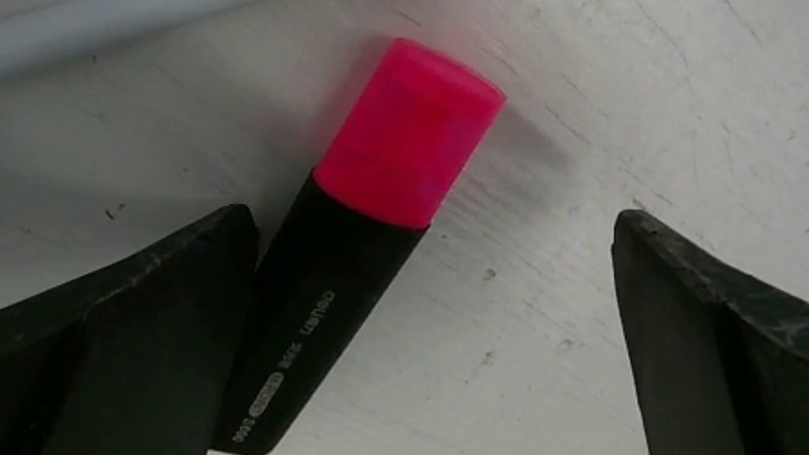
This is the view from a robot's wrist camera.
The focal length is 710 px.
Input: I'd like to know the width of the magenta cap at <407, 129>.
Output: Roughly 2.5 cm.
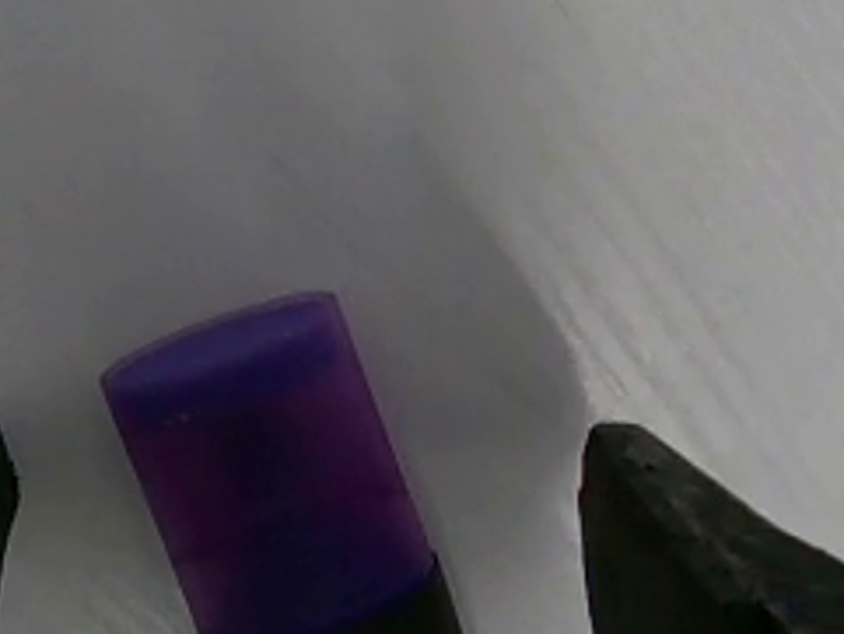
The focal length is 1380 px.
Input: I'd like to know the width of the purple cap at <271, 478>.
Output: Roughly 2.5 cm.
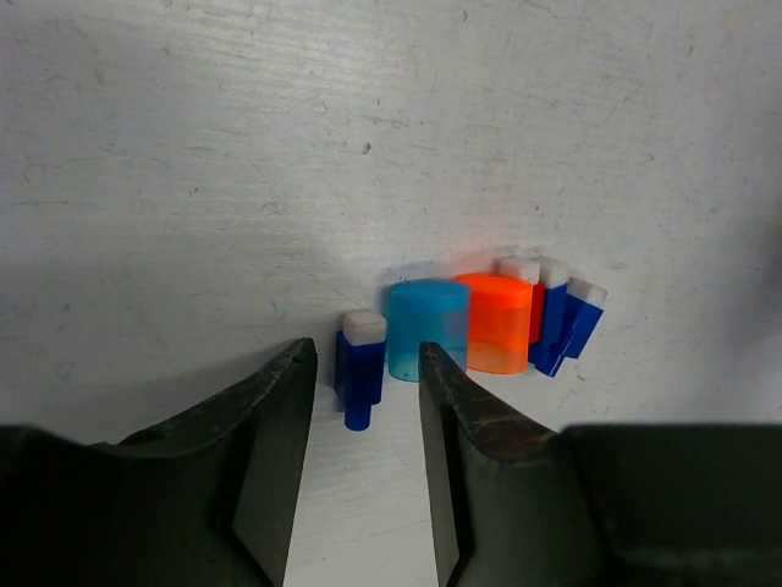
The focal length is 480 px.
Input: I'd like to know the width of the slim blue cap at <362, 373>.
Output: Roughly 1.5 cm.
